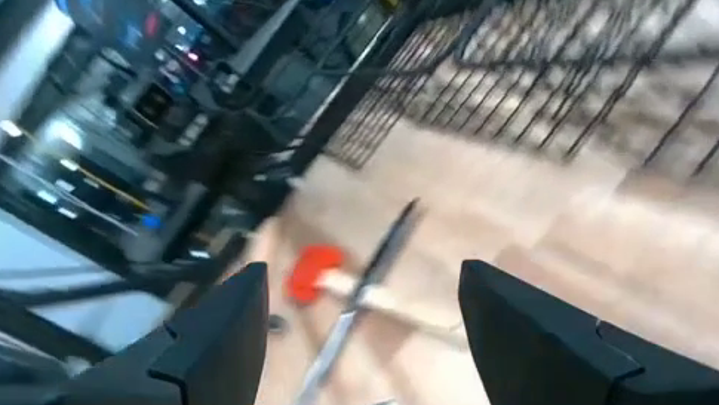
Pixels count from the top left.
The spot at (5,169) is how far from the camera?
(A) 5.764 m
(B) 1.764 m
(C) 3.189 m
C
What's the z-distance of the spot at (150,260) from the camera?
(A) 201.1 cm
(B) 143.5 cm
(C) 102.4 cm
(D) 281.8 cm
C
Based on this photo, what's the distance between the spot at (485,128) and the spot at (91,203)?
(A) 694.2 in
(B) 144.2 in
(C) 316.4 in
B
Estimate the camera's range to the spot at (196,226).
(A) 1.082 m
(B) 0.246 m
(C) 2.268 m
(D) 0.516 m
A
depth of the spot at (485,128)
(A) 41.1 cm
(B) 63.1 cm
A
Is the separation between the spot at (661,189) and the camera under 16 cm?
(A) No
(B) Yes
A
